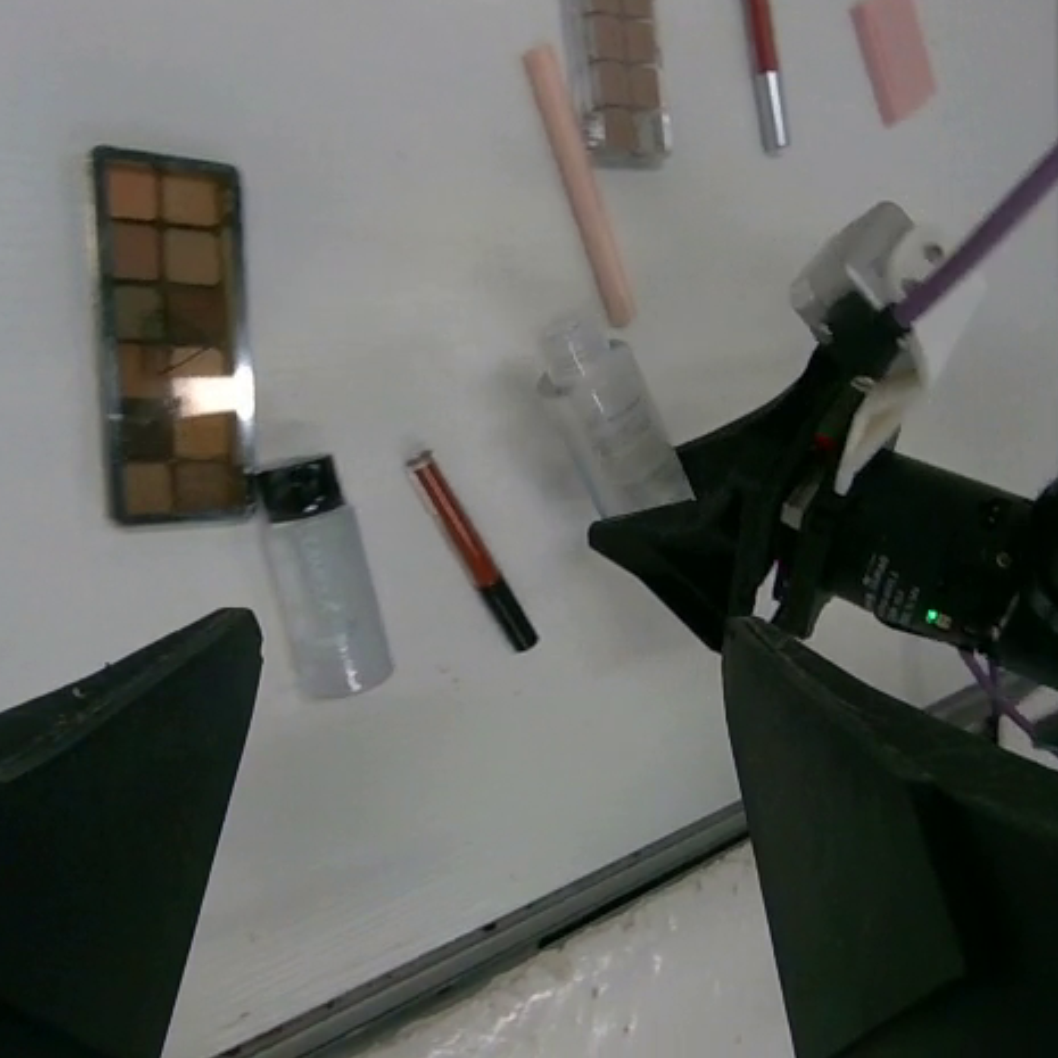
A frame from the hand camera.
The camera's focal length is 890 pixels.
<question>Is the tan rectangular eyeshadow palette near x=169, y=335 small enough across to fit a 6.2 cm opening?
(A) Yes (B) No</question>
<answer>(A) Yes</answer>
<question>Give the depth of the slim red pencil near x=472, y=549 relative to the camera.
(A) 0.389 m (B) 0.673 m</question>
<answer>(A) 0.389 m</answer>
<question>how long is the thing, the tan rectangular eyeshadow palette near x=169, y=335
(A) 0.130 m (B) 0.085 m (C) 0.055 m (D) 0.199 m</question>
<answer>(A) 0.130 m</answer>
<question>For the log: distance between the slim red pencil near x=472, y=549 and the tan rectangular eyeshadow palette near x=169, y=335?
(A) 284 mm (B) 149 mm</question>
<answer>(B) 149 mm</answer>
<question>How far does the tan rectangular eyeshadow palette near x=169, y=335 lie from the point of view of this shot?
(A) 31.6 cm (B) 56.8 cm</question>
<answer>(A) 31.6 cm</answer>
